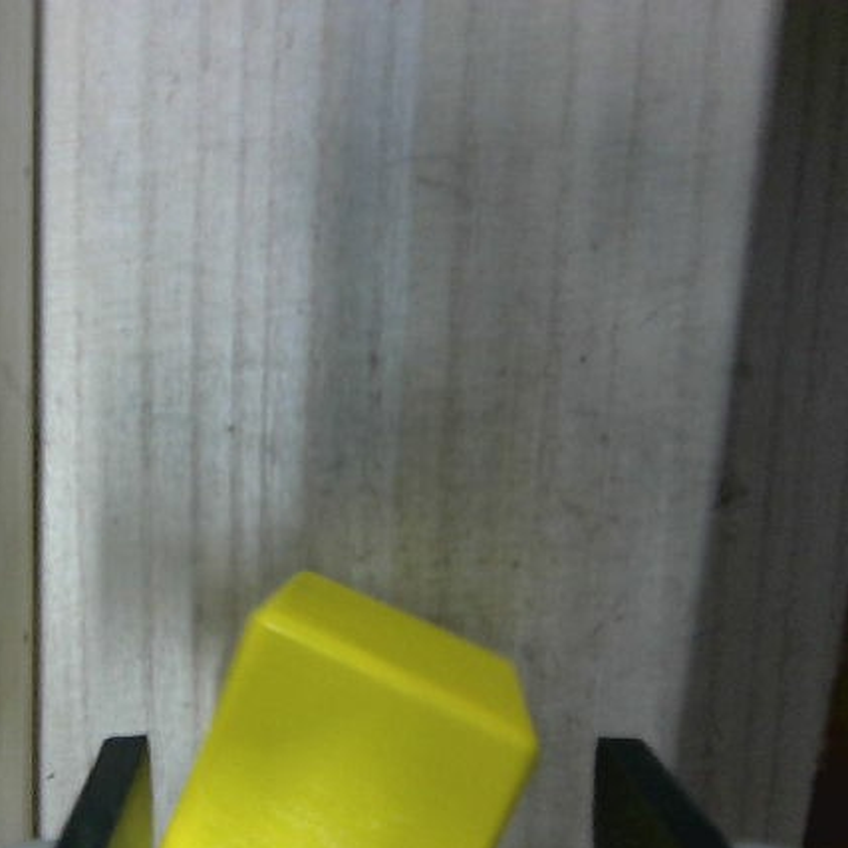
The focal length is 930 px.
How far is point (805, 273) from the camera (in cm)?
18.6
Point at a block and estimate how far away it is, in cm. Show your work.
Position in the image: (362, 769)
Edge pixels: (218, 713), (495, 841)
Apparent size = sqrt((495 - 218)^2 + (841 - 713)^2) = 305 px
Actual size: about 5.1 cm
Distance from the camera = focal length * actual size / apparent size = 930 * 5.1 / 305 = 15.6 cm
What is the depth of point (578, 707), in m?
0.199
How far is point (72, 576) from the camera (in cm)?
20.1
